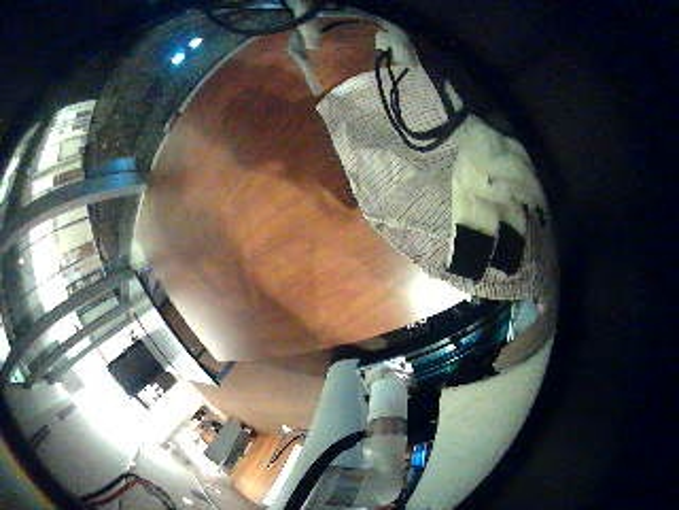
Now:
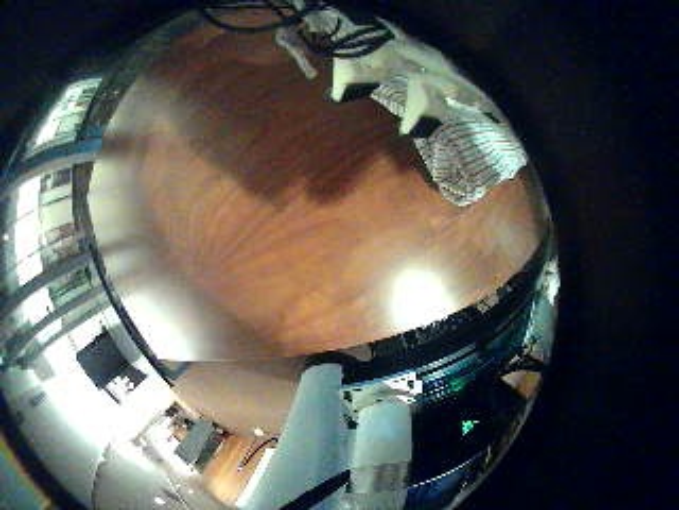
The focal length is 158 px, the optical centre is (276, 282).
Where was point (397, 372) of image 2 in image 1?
[394, 356]
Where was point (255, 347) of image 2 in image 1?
[307, 344]
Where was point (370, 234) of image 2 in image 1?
[362, 294]
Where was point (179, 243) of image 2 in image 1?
[261, 292]
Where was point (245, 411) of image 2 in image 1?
[274, 409]
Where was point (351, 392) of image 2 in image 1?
[365, 370]
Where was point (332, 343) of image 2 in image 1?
[348, 339]
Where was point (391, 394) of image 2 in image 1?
[391, 371]
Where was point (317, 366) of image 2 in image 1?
[340, 361]
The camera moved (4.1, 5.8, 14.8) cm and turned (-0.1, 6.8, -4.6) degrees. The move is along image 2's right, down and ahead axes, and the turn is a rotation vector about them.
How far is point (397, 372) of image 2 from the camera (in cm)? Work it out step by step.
Match in image 1: (394, 356)
Lens distortion: too large to triangulate
Depth by eye ≈ 17.7 cm
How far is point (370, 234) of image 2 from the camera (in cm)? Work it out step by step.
Match in image 1: (362, 294)
Lens distortion: too large to triangulate
Depth by eye ≈ 9.2 cm
